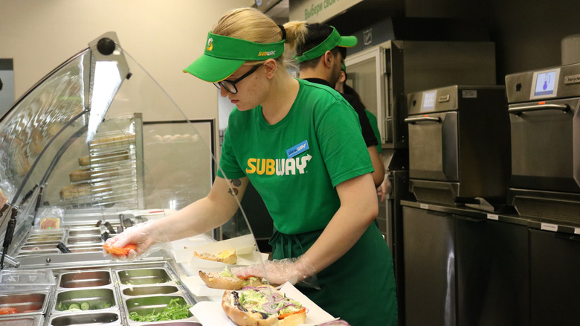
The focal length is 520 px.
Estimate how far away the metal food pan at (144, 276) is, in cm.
193.0
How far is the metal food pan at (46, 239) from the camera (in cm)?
268.8
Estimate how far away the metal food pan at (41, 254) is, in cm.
234.5
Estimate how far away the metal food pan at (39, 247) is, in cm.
245.0
